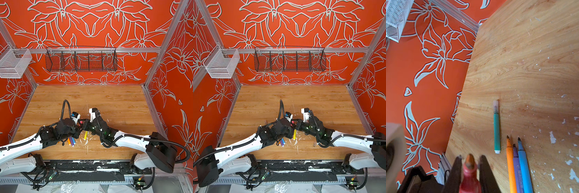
- Along the approach direction, how far must the gripper still advance to reach the green pen near [496, 131]? I need it in cm. No need to be exact.
- 18 centimetres
- sideways move needed to align with the green pen near [496, 131]? I need it in cm. No need to be exact.
- right 7 centimetres
